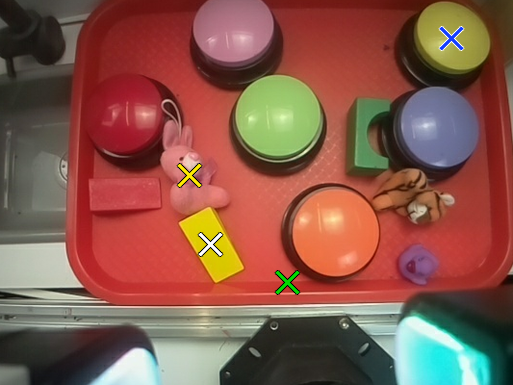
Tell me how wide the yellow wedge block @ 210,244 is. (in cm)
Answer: 3.1cm
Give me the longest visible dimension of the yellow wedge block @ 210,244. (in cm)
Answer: 6.3cm
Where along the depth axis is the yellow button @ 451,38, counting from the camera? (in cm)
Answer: 27.0cm
